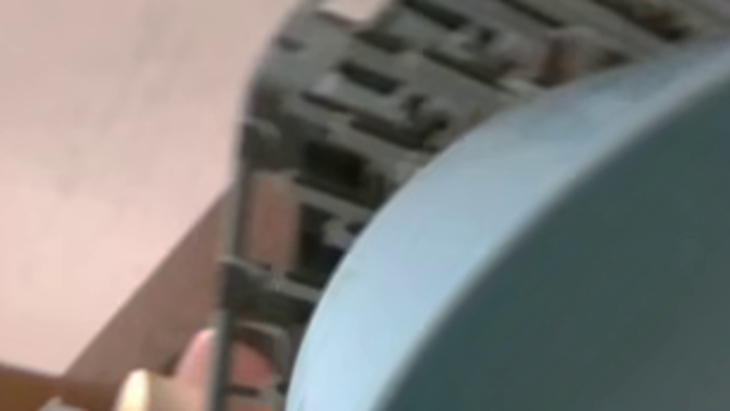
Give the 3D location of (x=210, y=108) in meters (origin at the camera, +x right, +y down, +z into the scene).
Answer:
(-0.138, -0.086, 0.673)

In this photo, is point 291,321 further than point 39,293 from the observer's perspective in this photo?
No

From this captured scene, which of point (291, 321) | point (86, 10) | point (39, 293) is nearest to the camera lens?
point (291, 321)

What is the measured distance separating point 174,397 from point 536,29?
319mm

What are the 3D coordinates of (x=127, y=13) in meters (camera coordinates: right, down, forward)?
(-0.184, -0.149, 0.579)

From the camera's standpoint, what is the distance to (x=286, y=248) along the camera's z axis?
0.425 m

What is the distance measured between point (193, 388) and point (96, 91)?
0.290 m

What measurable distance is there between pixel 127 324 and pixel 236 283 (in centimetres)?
65.6

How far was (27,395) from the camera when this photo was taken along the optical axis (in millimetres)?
1277

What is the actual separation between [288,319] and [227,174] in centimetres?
38.0

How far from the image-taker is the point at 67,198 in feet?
2.651

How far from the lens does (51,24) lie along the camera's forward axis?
59.0 centimetres

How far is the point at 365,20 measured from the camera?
16.92 inches

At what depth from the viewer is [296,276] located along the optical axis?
41.9 cm

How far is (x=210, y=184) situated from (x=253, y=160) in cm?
34.7

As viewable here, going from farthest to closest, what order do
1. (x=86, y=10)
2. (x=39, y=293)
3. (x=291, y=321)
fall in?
(x=39, y=293)
(x=86, y=10)
(x=291, y=321)

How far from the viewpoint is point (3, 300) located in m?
1.046

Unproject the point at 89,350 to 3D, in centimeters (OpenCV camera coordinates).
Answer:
(-43.4, 22.8, 116.3)

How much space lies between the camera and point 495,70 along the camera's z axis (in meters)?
0.401

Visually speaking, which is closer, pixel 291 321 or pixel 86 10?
pixel 291 321

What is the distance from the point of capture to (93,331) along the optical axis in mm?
1129

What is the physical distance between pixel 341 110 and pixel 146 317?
54.0 centimetres
